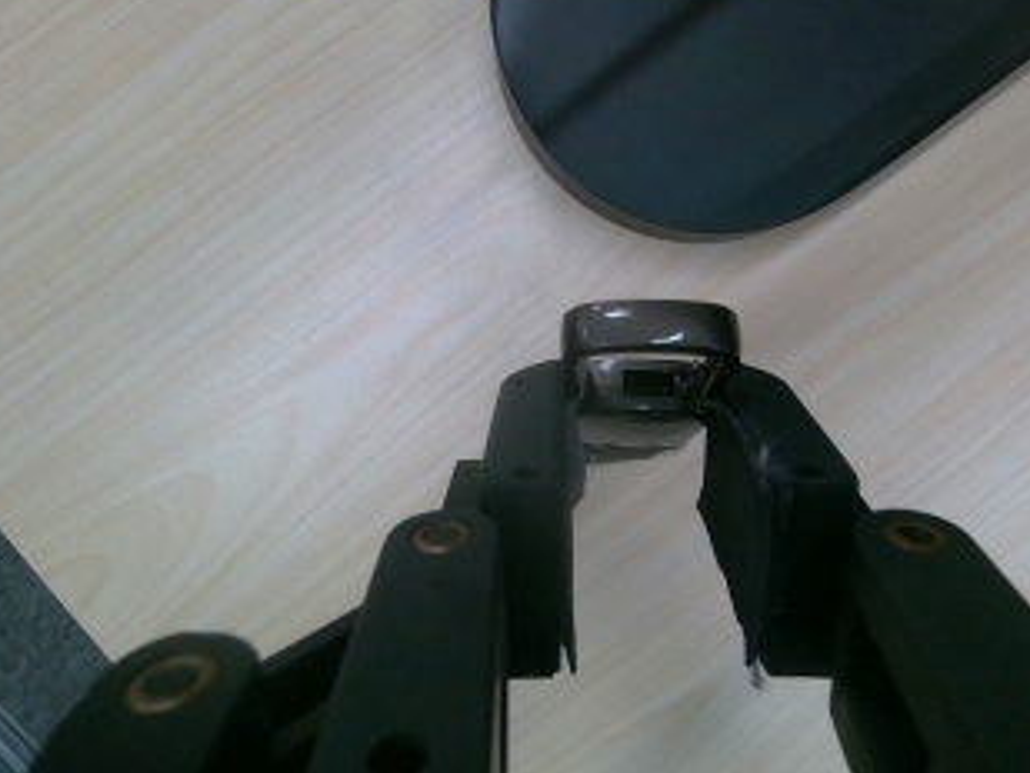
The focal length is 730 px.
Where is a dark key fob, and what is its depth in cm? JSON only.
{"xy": [651, 338], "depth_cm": 10.3}
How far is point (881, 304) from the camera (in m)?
0.272
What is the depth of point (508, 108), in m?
0.255
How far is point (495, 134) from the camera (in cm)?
26.2
